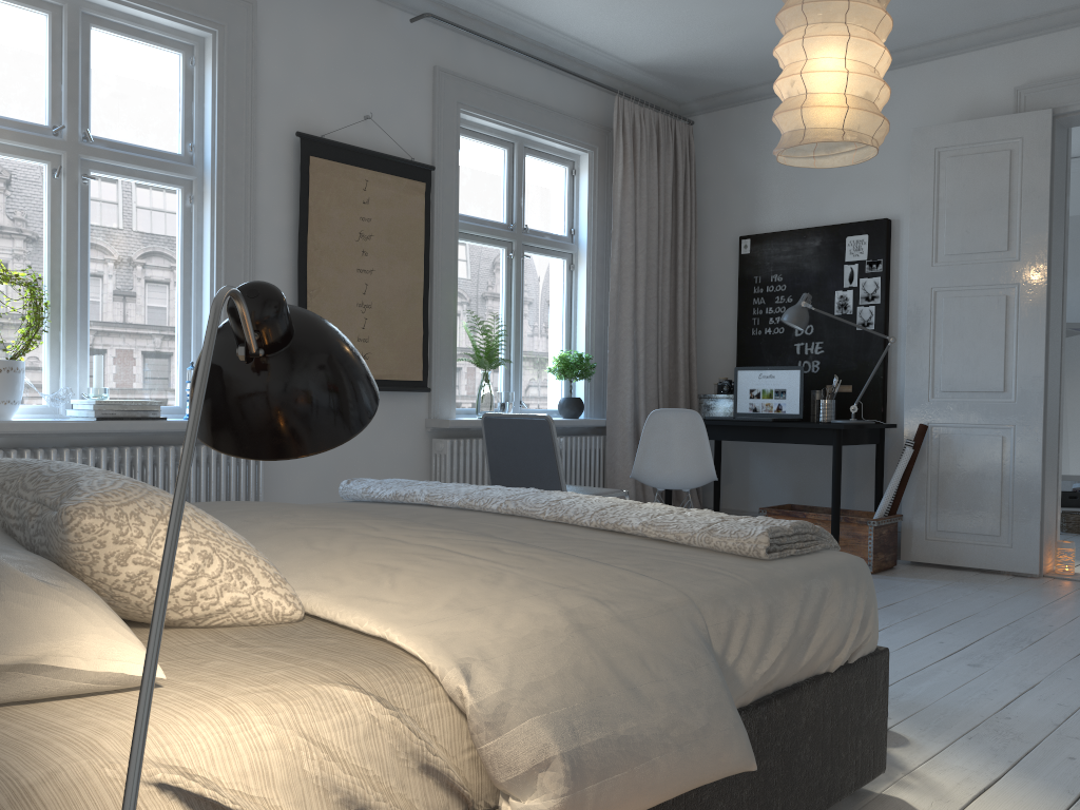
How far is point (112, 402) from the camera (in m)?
3.56
